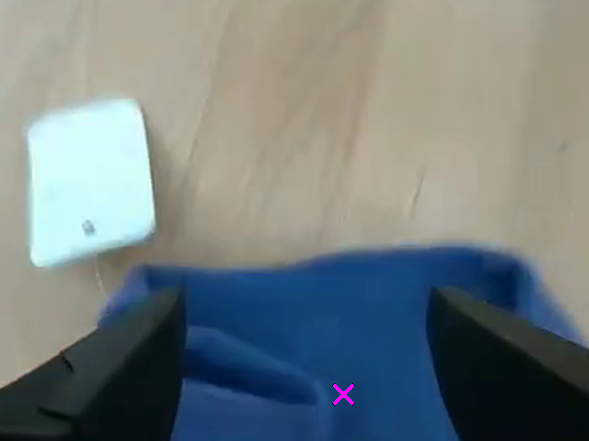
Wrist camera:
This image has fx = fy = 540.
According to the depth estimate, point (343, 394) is six inches from the camera.
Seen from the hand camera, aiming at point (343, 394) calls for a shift down.
